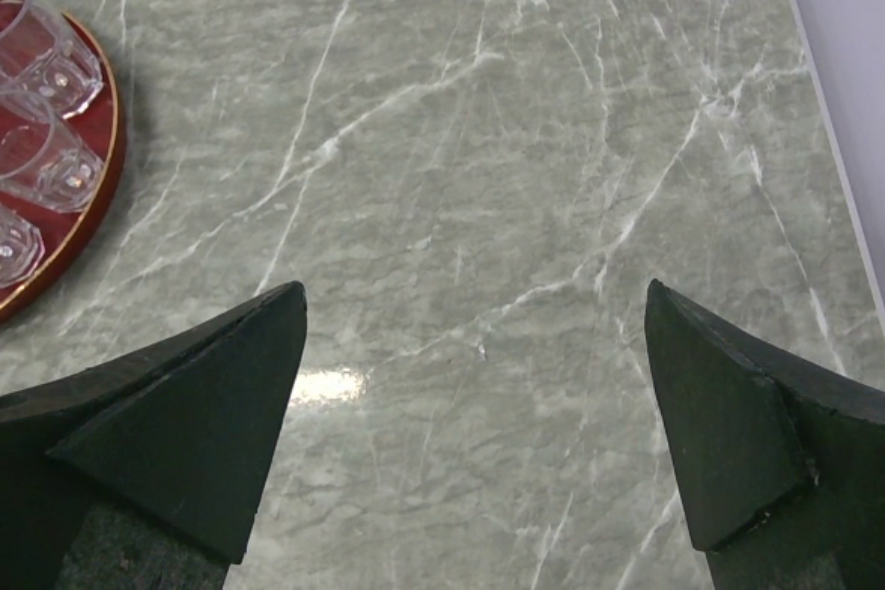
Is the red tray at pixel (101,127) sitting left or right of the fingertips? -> left
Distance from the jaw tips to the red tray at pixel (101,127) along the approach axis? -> 25.3 cm
